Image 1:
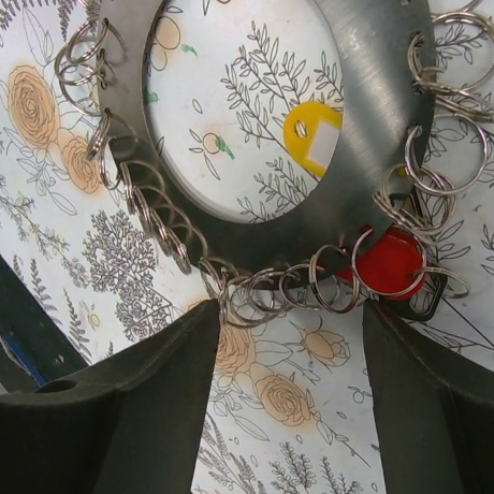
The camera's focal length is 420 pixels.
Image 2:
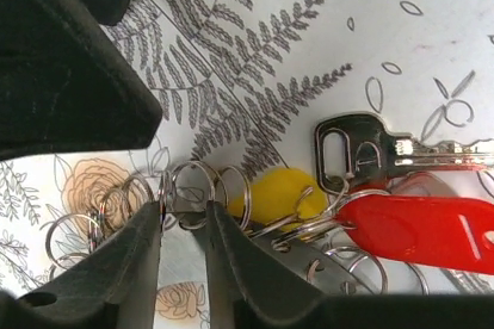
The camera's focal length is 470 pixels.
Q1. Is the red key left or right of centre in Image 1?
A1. Right.

